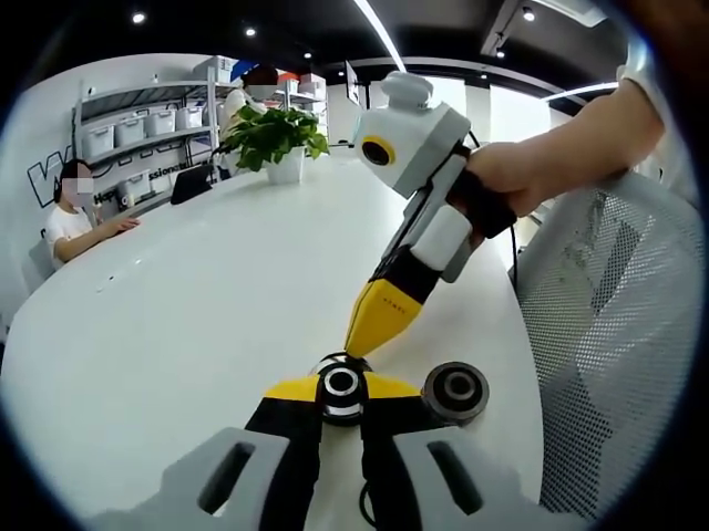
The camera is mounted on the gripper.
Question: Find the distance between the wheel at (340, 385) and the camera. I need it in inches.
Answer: 4.9 inches

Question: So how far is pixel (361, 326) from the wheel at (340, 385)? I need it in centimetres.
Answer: 3.9 centimetres

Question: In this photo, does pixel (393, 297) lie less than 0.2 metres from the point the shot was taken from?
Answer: Yes

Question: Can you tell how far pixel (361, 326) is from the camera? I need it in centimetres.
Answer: 12.3 centimetres

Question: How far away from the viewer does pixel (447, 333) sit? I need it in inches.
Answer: 6.9 inches

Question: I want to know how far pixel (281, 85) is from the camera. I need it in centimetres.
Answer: 279.0 centimetres

